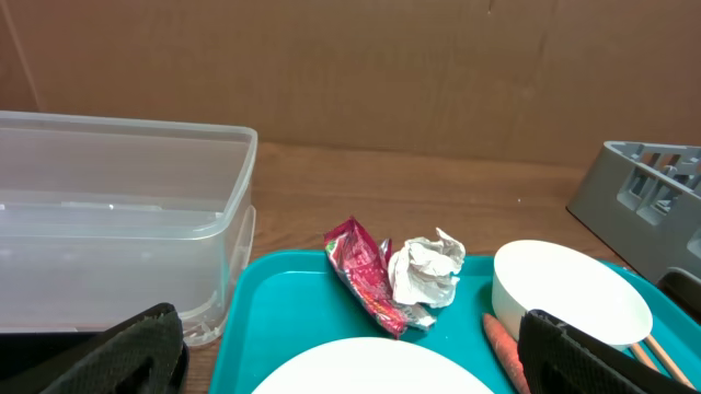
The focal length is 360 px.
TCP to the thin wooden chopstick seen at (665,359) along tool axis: 13.0 cm.
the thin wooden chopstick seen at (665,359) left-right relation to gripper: Right.
